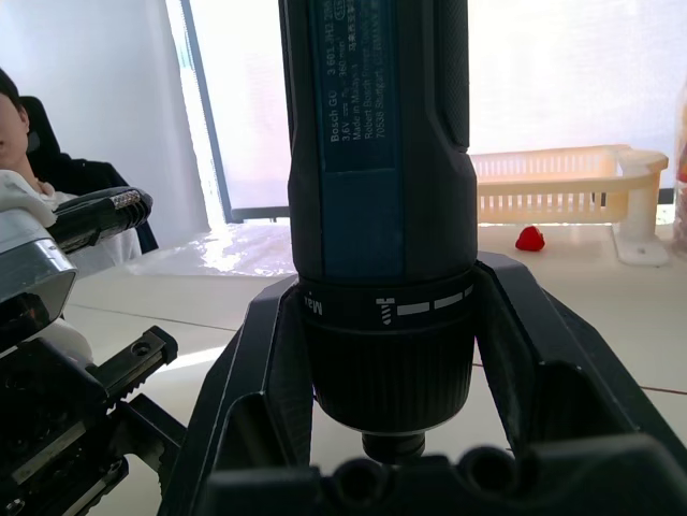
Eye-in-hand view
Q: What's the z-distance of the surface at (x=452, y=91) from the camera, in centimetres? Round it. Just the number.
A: 7
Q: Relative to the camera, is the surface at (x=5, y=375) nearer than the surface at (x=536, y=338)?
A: no
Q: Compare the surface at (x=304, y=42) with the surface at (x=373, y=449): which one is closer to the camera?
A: surface at (x=304, y=42)
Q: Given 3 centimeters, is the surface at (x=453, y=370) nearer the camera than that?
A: no
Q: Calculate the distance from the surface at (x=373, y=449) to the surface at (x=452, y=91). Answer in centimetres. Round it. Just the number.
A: 8
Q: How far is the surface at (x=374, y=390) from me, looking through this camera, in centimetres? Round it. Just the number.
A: 8
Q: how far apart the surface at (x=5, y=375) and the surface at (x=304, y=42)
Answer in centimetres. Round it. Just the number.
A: 11
